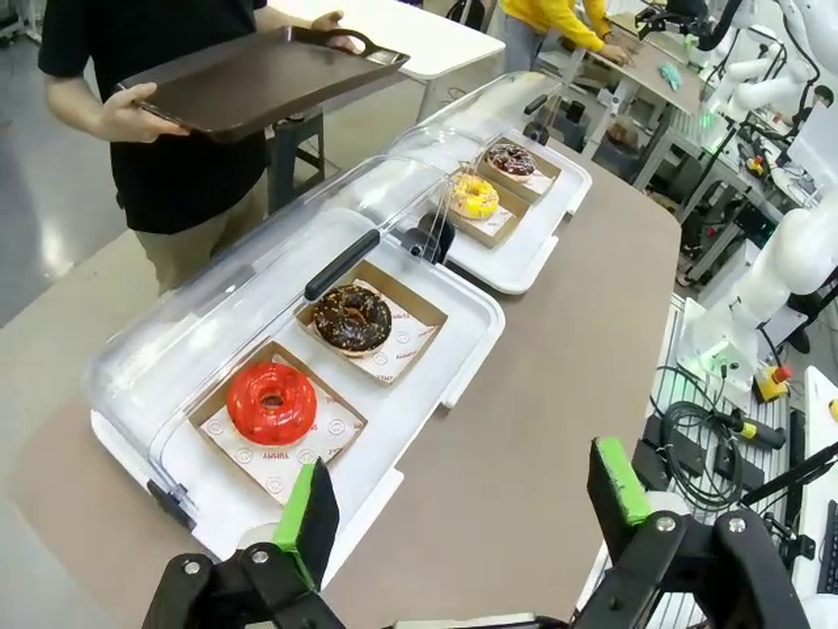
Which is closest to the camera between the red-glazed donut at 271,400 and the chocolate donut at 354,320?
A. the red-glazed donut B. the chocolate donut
A
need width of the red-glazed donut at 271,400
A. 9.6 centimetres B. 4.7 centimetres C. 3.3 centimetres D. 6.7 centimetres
A
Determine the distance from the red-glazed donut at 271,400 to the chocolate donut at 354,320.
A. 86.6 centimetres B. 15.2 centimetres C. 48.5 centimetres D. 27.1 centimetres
B
